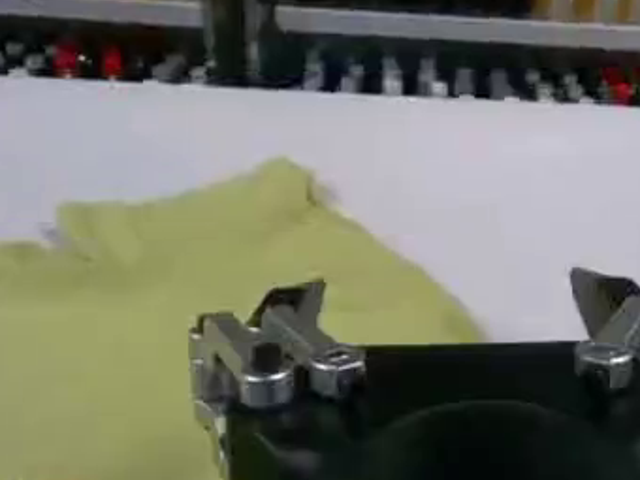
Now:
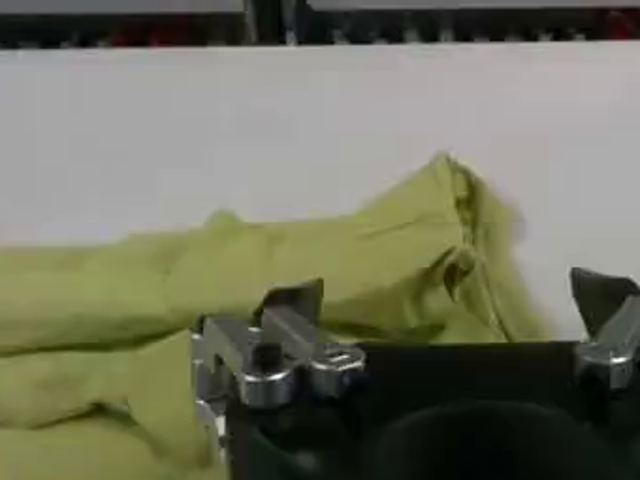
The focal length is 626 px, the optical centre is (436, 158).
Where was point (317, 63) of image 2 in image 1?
[251, 113]
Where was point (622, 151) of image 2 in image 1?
[602, 268]
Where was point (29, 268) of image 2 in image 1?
out of view
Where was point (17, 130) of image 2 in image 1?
out of view
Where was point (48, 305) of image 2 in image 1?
out of view
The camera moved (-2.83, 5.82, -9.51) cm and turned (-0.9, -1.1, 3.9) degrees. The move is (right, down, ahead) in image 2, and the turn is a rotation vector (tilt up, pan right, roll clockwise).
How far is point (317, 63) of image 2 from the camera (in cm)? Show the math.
Same point in image 1: (251, 113)
Lens distortion: small
Corrected for the turn = (251, 113) rotated by (0.9, 1.1, -3.9) degrees = (261, 116)
Parallax in x = 261 - 317 = -56 px
Pixels from centre = 261 - 436 = -175 px
Depth = (focal length * move right - pixels from centre * move ahead) / parallax = (626 * (-2.83) - (-175) * (-9.51)) / (-56) = (-1771.58 - 1664.25) / (-56) = -3435.83 / (-56) = 61.4 cm
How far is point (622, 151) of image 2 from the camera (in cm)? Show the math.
Same point in image 1: (602, 268)
Lens distortion: small
Corrected for the turn = (602, 268) rotated by (0.9, 1.1, -3.9) degrees = (621, 246)
Parallax in y = 246 - 151 = 95 px
Pixels from centre = 246 - 158 = 88 px
Depth = (focal length * move down - pixels from centre * move ahead) / parallax = (626 * 5.82 - 88 * (-9.51)) / 95 = (3643.32 - (-836.88)) / 95 = 4480.2 / 95 = 47.2 cm
